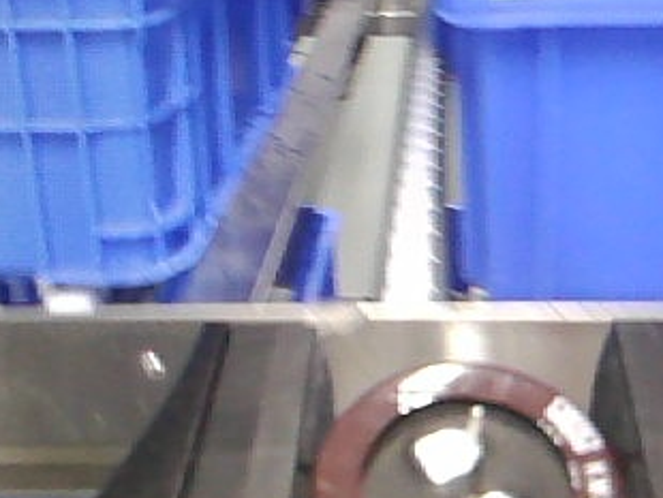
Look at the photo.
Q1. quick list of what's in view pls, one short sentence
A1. Two blue bins, a roller track, a grey rail, metal surfaces and a red-brown ring.

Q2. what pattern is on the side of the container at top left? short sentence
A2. It has raised ribs forming a grid.

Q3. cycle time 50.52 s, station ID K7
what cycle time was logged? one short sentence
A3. The logged cycle time was 50.52 s.

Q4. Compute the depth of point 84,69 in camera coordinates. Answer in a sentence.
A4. Its depth is about 19.8 inches.

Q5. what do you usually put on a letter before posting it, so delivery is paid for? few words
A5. A postage stamp

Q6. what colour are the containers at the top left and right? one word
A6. Blue

